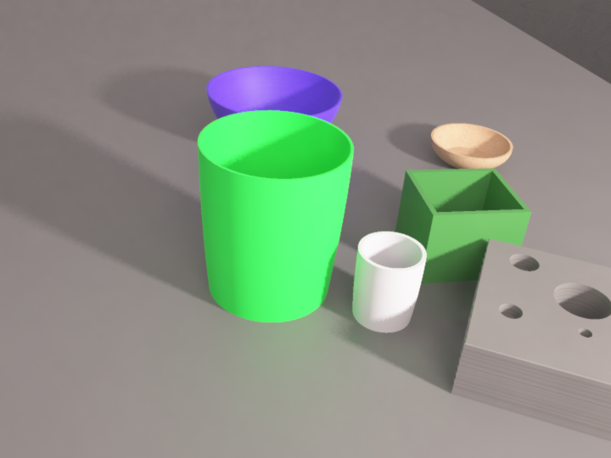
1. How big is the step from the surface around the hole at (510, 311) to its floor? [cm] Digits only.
0.9
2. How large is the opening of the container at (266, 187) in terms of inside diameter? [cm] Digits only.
9.8
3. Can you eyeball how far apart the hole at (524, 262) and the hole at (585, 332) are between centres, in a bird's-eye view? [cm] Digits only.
7.5
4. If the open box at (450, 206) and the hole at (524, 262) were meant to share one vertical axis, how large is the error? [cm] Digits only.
7.3
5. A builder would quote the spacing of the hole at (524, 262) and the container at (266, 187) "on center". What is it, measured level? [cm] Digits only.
18.1
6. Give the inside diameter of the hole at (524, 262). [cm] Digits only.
2.1
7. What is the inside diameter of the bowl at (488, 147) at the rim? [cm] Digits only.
7.7
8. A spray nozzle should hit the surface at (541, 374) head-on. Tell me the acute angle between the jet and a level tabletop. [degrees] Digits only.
0
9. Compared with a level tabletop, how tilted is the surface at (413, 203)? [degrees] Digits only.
90
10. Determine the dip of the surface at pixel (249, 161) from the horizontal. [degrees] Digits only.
87
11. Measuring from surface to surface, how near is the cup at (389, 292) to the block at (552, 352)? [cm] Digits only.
3.7
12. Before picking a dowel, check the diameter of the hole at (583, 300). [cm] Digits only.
3.8
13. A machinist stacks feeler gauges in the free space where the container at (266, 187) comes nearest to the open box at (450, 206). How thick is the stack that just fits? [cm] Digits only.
6.6
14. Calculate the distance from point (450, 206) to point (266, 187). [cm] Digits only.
21.5
